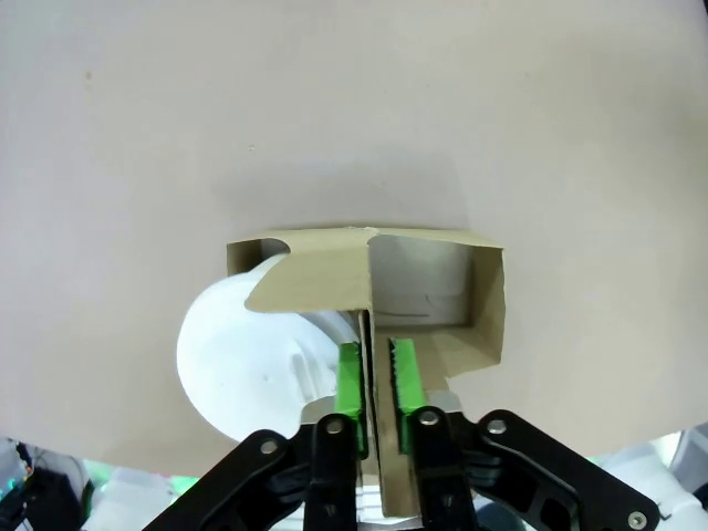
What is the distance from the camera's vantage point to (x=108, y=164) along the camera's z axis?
1.062 feet

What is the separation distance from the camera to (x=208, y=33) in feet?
0.99

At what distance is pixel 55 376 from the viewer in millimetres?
362

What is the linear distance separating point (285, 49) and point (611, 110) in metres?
0.31

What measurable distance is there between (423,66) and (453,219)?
134 millimetres

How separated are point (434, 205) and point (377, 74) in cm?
12.1

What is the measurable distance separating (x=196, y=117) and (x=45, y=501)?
2.15m

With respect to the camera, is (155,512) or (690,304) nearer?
(690,304)

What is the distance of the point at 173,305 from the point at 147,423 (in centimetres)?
14.2

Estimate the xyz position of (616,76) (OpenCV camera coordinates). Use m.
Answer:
(0.258, -0.191, 0.300)

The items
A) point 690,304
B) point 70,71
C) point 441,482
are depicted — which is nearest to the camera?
point 441,482

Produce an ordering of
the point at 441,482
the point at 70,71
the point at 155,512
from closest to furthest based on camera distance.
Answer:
the point at 441,482 → the point at 70,71 → the point at 155,512

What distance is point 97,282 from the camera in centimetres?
34.2

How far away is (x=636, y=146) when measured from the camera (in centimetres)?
31.2

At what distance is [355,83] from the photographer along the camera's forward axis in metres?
0.31

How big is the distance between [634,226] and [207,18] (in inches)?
17.78

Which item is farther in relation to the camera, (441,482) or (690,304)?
(690,304)

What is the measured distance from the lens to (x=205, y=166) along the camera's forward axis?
0.32 m

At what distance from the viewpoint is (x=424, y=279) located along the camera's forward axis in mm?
337

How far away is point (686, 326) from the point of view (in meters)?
0.34

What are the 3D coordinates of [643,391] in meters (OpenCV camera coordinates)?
(0.326, 0.135, 0.355)

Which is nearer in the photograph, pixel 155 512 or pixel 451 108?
pixel 451 108

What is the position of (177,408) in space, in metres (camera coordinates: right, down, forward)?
(-0.178, 0.139, 0.363)
